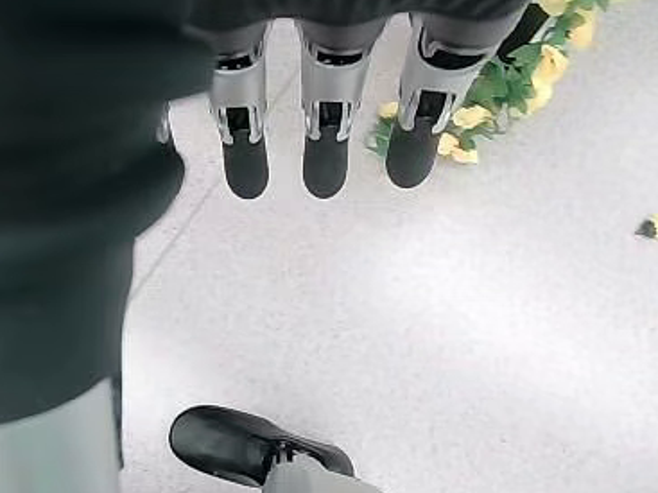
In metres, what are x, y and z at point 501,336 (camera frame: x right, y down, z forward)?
(0.181, 0.098, 0.627)

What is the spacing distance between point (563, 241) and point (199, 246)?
39.4cm

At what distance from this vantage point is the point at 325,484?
358 millimetres

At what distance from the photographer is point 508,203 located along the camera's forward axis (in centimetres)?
66.5

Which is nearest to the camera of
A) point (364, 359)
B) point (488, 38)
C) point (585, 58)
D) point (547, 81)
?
point (488, 38)

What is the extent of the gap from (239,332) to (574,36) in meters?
0.389

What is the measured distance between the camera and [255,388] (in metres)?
0.574

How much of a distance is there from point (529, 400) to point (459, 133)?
28.8cm

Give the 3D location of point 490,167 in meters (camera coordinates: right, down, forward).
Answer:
(0.173, -0.083, 0.673)

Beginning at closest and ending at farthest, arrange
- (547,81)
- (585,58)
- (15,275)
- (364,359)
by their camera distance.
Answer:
(15,275) < (547,81) < (364,359) < (585,58)

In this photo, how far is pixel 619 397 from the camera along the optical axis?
2.060 ft

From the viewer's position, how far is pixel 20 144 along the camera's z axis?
0.048 meters

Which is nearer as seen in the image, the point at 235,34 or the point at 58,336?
the point at 58,336

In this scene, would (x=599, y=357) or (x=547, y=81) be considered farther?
(x=599, y=357)

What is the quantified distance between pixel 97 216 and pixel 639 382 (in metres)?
0.691

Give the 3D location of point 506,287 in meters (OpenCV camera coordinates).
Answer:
(0.188, 0.047, 0.641)

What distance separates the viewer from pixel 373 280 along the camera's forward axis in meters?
0.624

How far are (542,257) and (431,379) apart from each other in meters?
0.180

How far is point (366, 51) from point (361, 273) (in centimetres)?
47.6

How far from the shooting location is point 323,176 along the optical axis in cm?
20.2

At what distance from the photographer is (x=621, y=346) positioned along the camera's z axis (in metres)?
0.641

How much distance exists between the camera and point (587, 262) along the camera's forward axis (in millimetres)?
659

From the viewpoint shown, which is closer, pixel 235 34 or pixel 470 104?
pixel 235 34
